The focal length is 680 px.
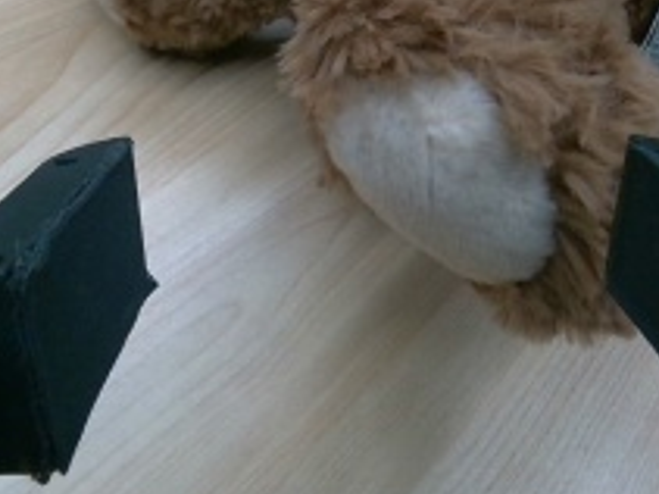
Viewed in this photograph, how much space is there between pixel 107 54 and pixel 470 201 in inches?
6.75

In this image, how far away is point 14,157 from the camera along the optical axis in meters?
0.221

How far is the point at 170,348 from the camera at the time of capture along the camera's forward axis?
18.8 cm

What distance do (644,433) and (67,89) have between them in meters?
0.216

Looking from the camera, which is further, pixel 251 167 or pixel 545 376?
pixel 251 167

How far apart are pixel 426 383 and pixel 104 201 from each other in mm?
120

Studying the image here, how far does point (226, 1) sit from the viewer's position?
0.758 feet

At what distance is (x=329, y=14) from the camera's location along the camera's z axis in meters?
0.149

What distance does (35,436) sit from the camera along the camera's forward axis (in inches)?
3.11

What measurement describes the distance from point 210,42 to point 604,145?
0.154 metres

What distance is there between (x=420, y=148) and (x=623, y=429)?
10.4 cm

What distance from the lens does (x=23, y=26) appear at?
258 millimetres

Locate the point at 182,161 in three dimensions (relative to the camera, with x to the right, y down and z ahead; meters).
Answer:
(-0.049, -0.029, 0.226)

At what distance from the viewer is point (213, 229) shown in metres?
0.212

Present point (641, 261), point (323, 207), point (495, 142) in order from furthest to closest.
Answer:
1. point (323, 207)
2. point (495, 142)
3. point (641, 261)

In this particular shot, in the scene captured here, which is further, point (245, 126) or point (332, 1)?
point (245, 126)

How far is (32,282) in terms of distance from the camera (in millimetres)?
75

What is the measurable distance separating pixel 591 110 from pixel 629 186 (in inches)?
1.74

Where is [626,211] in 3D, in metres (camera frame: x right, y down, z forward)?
(0.044, -0.005, 0.100)

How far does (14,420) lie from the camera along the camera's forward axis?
78mm

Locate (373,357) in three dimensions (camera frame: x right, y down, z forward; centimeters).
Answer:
(1.2, 3.1, 19.2)

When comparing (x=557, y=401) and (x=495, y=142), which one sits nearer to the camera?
(x=495, y=142)

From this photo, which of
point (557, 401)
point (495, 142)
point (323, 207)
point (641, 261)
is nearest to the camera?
point (641, 261)
